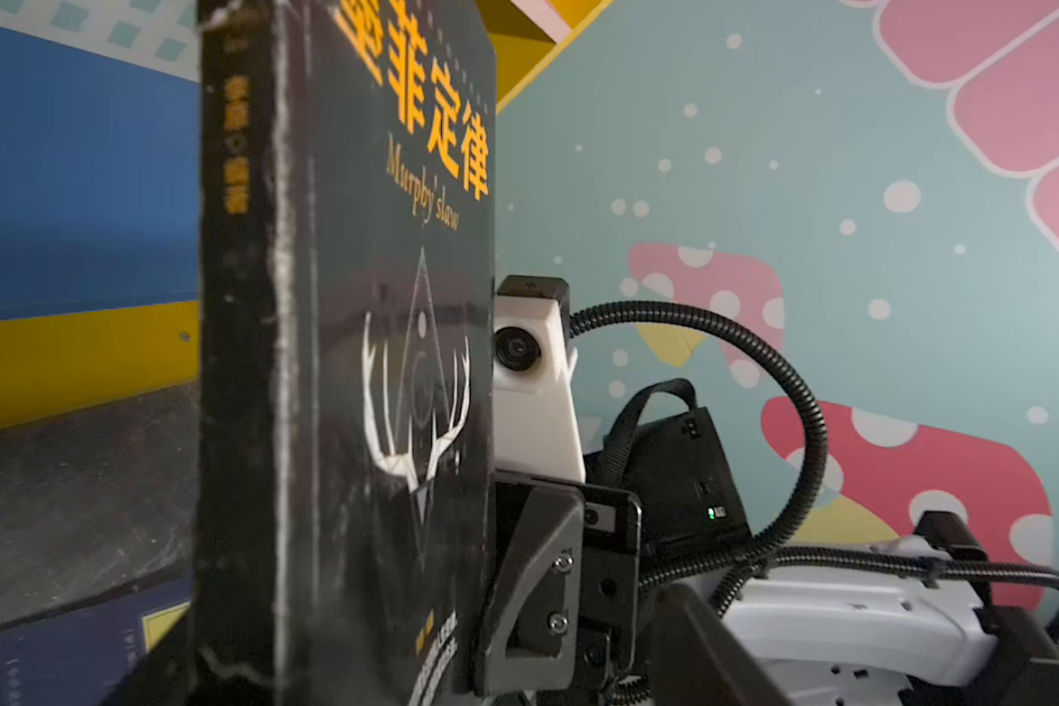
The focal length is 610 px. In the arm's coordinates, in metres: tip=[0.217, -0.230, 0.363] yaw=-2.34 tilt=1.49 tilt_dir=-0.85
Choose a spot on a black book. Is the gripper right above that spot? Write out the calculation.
Black book: at (348, 60)
Spot straight below the gripper: below the picture
Error right in the picture ≈ -0.060 m
Error up in the picture ≈ 0.025 m
Picture right, in the arm's axes = (cos(yaw), sin(yaw)) = (cos(-2.34), sin(-2.34)) = (-0.696, -0.718)
Picture up, in the arm's axes = (-sin(yaw), cos(yaw)) = (0.718, -0.696)
Move = error right × picture right + error up × picture up = -0.060 × (-0.696, -0.718) + 0.025 × (0.718, -0.696) = (0.060, 0.026) m
Goal = tip + move = (0.217, -0.230) + (0.060, 0.026) = (0.277, -0.204) m
Distance to move = √(0.060² + 0.026²) = 0.065 m
Lined up (within 0.02 m)? 0.065 ≥ 0.02, so no
